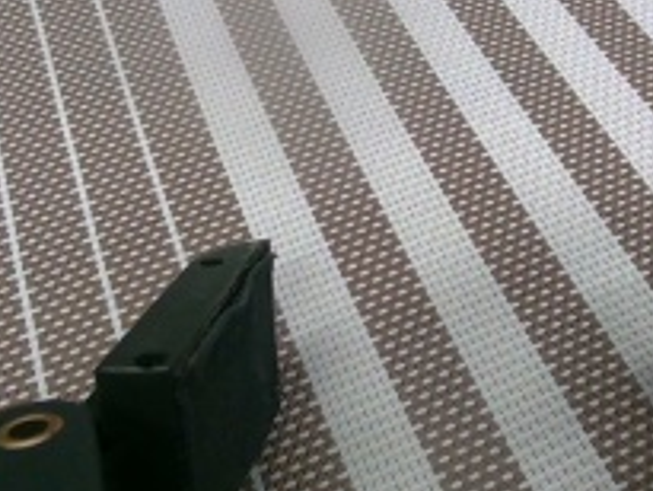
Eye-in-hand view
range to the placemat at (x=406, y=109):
13.2cm
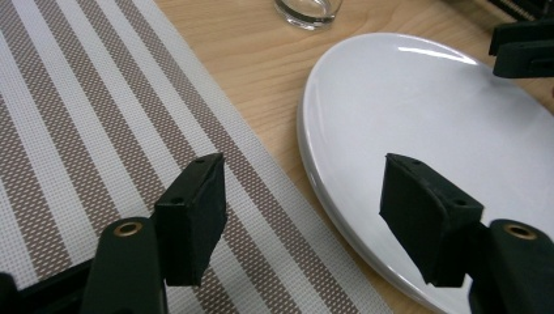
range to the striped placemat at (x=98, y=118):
15.1cm
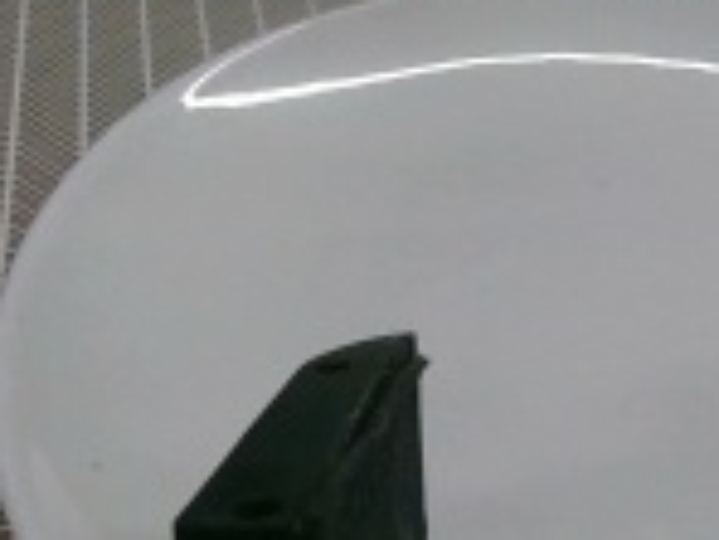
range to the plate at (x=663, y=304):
17.3cm
